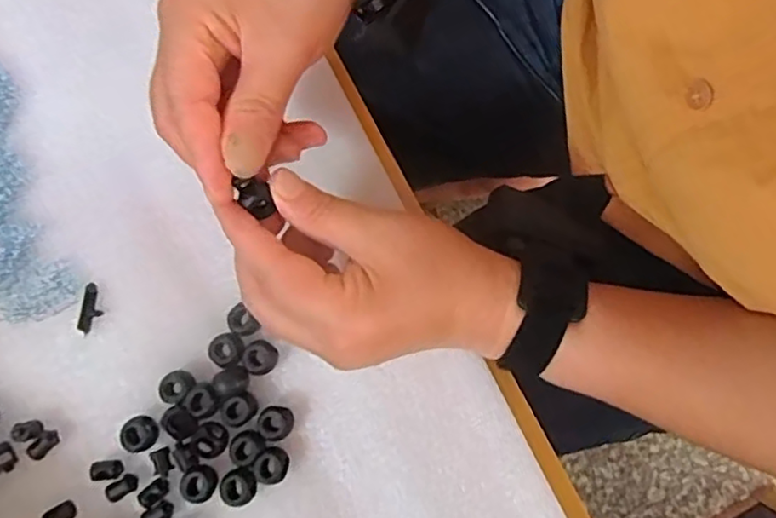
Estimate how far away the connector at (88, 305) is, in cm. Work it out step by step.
Edges: (96, 284), (85, 335)
Real size: about 2.9 cm
Size in pixels = sqrt((96 - 85)^2 + (335 - 284)^2) = 52 px
Focal length: about 640 px
Distance from the camera = focal length * real size / size in pixels = 640 * 2.9 / 52 = 35.7 cm
